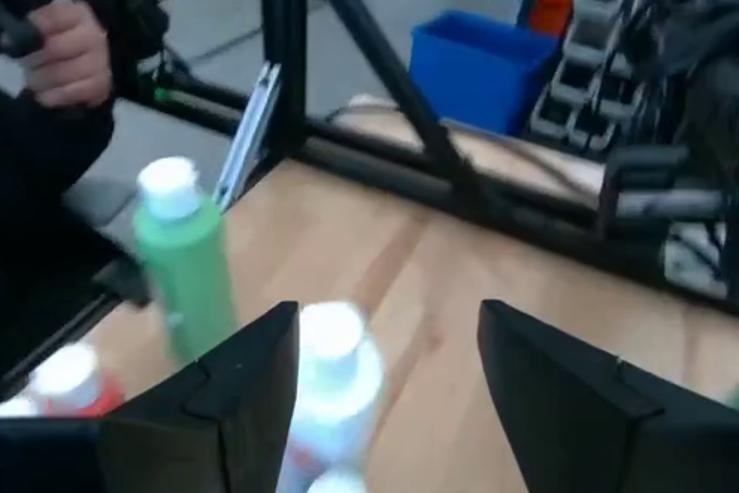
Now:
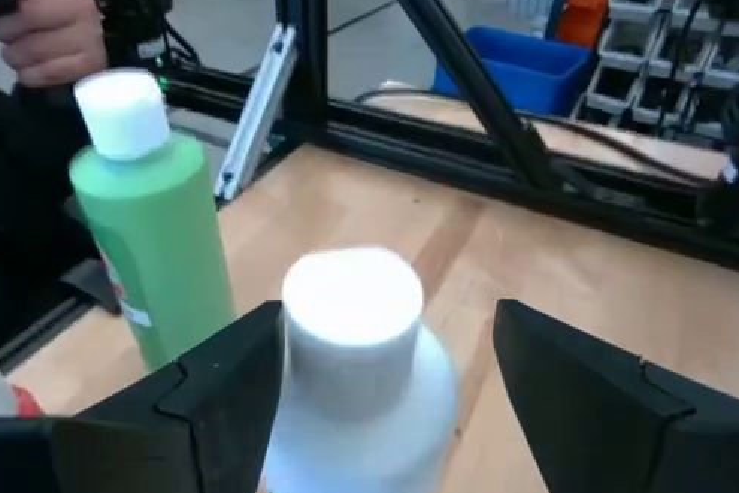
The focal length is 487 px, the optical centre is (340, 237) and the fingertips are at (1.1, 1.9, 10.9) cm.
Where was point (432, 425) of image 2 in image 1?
[369, 391]
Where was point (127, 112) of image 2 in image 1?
[178, 195]
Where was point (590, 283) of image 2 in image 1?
[505, 284]
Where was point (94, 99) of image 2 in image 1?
[152, 182]
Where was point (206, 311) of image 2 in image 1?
[222, 315]
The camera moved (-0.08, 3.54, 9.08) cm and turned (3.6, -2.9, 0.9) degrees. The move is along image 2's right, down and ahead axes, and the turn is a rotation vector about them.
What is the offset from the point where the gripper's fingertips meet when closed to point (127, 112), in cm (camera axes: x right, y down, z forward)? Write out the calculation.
Same point in image 1: (178, 195)
Lens distortion: small
Corrected for the turn = (178, 195) rotated by (-3.6, 2.9, -0.9) degrees = (205, 228)
Disparity in y = 228 - 112 = 116 px
Pixels from centre = 228 - 237 = -9 px
Depth = (focal length × move down - pixels from centre × move ahead) / disparity = (487 × 3.54 - (-9) × 9.08) / 116 = (1723.98 - (-81.72)) / 116 = 1805.7 / 116 = 15.6 cm
Right of the camera = (x - centre x) × depth / focal length = (127 - 340) × 15.6 / 487 = -6.8 cm
Down from the camera = (y - centre y) × depth / focal length = (112 - 237) × 15.6 / 487 = -4.0 cm
Offset = (right, down, depth) - fingertips = (-6.8, -4.0, 15.6) - (1.1, 1.9, 10.9) = (-7.9, -5.9, 4.7) cm
Is that point where the fingertips would close? no
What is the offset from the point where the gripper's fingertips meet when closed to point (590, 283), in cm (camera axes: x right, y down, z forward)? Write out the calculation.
Same point in image 1: (505, 284)
Lens distortion: small
Corrected for the turn = (505, 284) rotated by (-3.6, 2.9, -0.9) degrees = (535, 313)
Disparity in x = 535 - 590 = -55 px
Pixels from centre = 535 - 340 = 195 px
Depth = (focal length × move right - pixels from centre × move ahead) / disparity = (487 × (-0.08) - 195 × 9.08) / (-55) = (-38.96 - 1770.6) / (-55) = -1809.56 / (-55) = 32.9 cm
Right of the camera = (x - centre x) × depth / focal length = (590 - 340) × 32.9 / 487 = 16.9 cm
Down from the camera = (y - centre y) × depth / focal length = (283 - 237) × 32.9 / 487 = 3.1 cm
Offset = (right, down, depth) - fingertips = (16.9, 3.1, 32.9) - (1.1, 1.9, 10.9) = (15.8, 1.2, 22.0) cm
Is that point where the fingertips would close? no
